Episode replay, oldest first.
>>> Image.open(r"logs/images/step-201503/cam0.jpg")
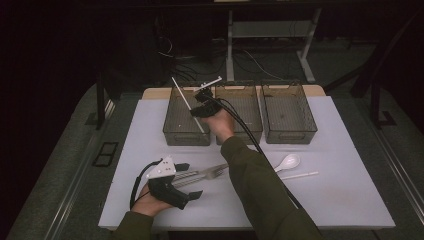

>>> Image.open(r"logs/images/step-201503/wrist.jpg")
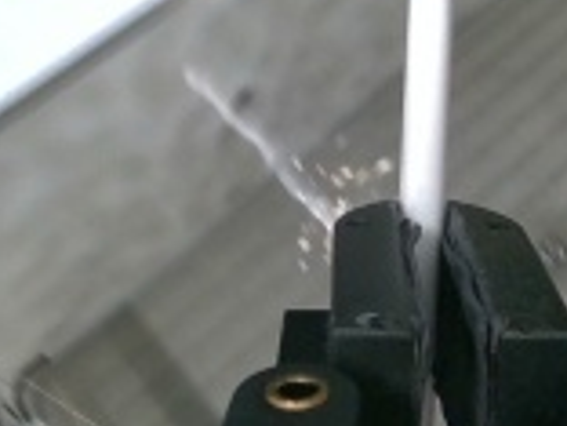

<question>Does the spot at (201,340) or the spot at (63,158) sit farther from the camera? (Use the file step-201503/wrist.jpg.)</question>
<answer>The spot at (201,340).</answer>
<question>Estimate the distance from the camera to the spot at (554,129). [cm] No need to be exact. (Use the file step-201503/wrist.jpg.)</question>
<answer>22 centimeters.</answer>
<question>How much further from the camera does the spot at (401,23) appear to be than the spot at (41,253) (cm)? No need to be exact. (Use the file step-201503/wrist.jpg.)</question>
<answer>3 centimeters.</answer>
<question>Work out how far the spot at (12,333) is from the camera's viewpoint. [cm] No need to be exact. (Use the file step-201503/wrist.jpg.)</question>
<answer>21 centimeters.</answer>
